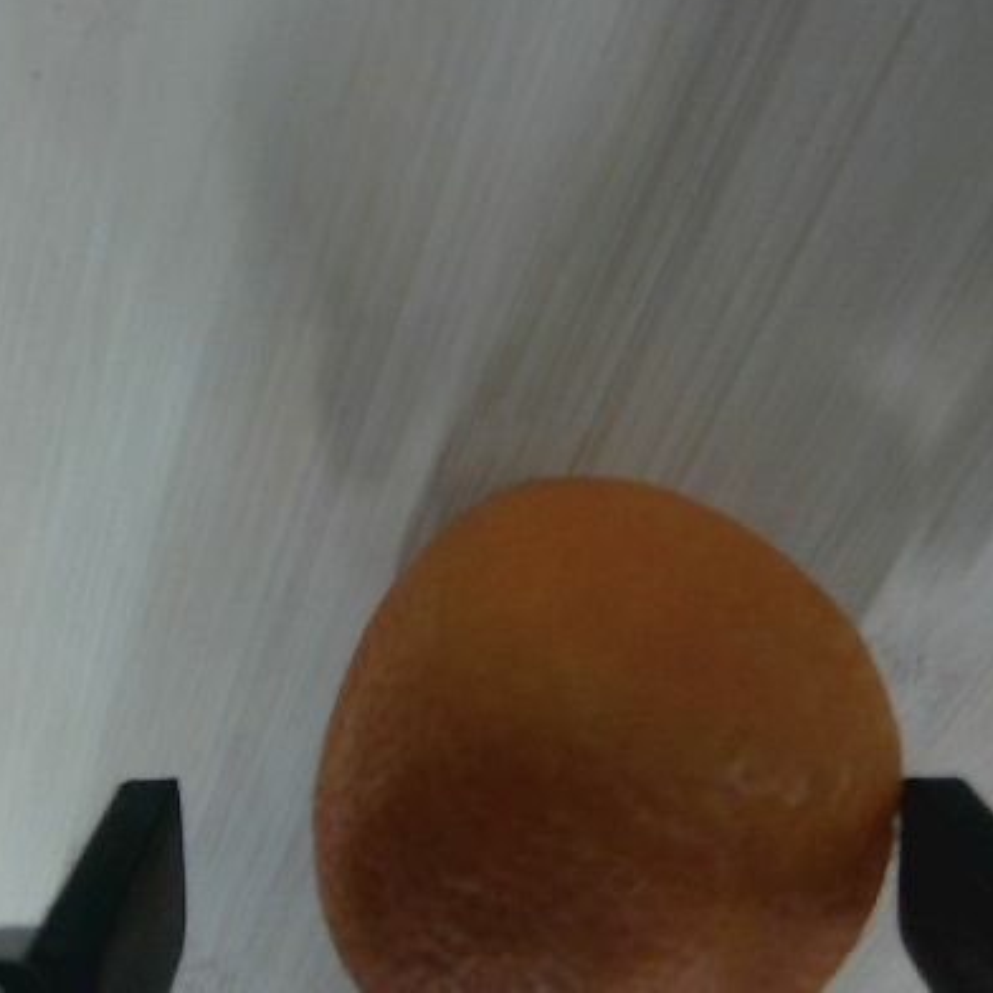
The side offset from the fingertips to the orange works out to 0.7 centimetres to the right.
